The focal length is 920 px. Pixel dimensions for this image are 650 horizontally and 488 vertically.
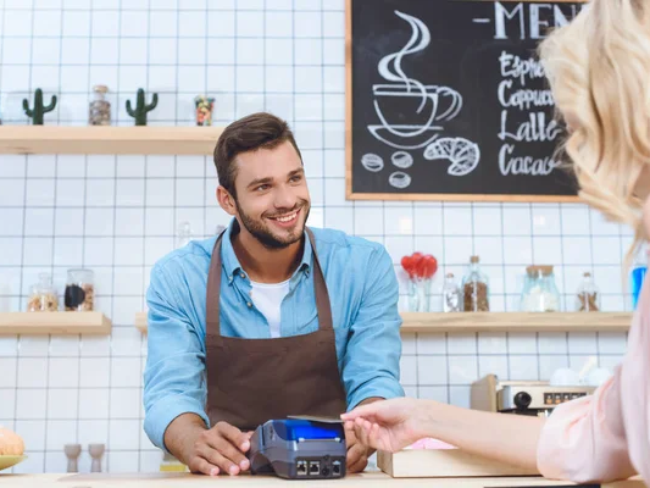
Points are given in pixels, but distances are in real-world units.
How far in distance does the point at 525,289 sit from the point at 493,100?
0.81m

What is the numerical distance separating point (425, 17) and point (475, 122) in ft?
1.64

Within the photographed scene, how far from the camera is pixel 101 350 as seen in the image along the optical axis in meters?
3.66

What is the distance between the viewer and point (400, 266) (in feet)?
12.4

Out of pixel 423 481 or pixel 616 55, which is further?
pixel 423 481

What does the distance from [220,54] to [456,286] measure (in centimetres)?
138

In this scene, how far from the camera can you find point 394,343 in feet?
7.14

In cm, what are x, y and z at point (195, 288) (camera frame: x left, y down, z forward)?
(31, 11, 223)

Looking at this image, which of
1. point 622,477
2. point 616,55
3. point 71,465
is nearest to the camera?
point 616,55

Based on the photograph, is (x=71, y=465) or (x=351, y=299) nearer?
(x=351, y=299)

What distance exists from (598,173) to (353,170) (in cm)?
281

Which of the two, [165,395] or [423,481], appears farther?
[165,395]

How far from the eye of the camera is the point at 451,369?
3.72 metres

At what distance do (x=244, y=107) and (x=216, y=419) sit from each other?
184 cm

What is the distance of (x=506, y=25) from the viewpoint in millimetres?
3942

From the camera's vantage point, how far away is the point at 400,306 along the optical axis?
3.75m

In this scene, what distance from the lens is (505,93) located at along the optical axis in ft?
12.8

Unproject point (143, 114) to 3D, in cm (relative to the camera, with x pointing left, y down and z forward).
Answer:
(72, -51, 364)

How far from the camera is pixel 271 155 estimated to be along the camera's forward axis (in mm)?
2280

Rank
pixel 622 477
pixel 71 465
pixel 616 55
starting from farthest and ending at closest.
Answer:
pixel 71 465 → pixel 622 477 → pixel 616 55

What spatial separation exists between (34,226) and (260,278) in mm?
1724

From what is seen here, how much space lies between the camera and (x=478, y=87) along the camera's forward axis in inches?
154

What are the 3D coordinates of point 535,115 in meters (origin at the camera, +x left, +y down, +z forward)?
(-0.89, -0.54, 3.90)
